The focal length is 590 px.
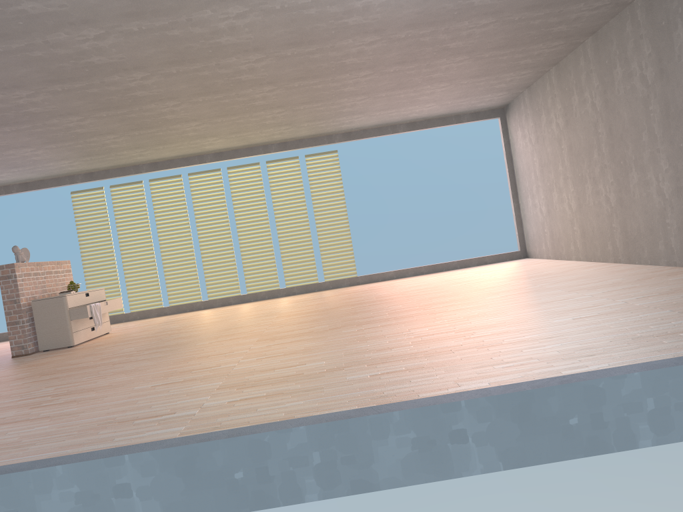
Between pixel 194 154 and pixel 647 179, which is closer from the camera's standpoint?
pixel 647 179

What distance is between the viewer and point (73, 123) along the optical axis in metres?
6.51

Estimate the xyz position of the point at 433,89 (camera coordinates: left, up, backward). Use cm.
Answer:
(-118, 214, -757)

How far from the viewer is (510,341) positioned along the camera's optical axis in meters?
3.27

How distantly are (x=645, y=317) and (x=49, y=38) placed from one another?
172 inches

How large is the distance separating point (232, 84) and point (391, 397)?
4416mm

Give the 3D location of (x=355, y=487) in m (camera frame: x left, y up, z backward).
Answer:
(-0.04, -0.72, -1.83)

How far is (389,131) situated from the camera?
9.57 metres

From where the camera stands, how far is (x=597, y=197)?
6770mm

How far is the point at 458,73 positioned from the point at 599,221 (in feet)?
7.81

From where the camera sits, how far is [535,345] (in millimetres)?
3077

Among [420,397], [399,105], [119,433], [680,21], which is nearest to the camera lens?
[420,397]

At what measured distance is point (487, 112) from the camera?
31.5 feet

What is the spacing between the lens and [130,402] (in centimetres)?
326

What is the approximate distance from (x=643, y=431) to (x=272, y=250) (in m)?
8.07

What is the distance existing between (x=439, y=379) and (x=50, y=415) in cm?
215

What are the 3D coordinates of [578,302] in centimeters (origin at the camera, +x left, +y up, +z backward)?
(-171, -33, -427)

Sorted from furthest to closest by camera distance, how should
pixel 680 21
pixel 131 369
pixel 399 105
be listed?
1. pixel 399 105
2. pixel 680 21
3. pixel 131 369

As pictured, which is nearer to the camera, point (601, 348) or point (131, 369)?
point (601, 348)

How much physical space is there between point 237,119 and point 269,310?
2470mm

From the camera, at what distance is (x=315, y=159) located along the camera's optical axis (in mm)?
9591

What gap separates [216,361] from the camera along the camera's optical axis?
165 inches
